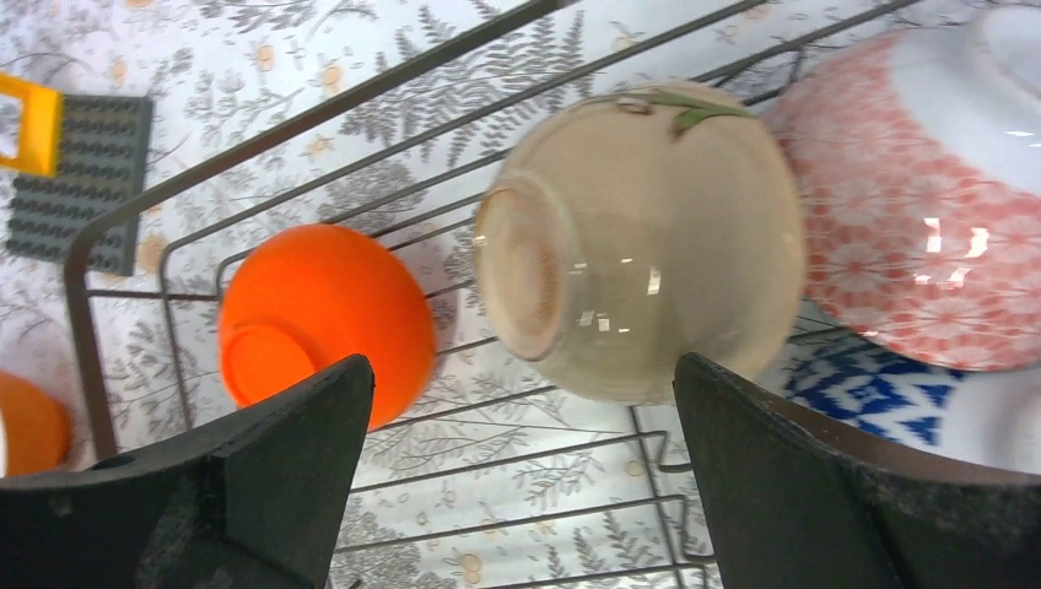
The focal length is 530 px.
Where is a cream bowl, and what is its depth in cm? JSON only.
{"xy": [638, 246], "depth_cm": 13.9}
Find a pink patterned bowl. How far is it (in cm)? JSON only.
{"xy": [921, 196], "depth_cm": 13.2}
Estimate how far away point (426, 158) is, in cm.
30.7
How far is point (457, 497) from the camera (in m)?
0.297
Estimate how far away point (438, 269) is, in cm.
30.3
